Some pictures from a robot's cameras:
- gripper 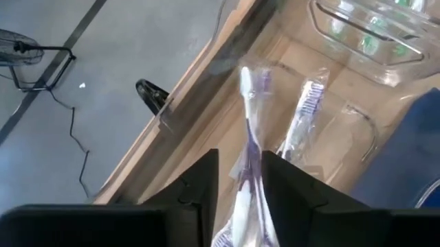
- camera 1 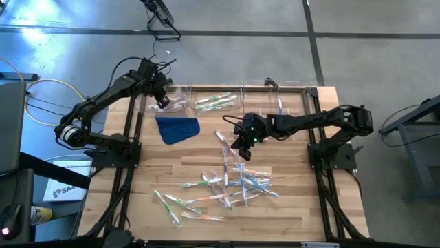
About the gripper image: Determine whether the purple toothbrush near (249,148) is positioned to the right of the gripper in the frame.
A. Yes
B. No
A. Yes
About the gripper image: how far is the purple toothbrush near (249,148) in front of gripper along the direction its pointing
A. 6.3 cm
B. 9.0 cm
B. 9.0 cm
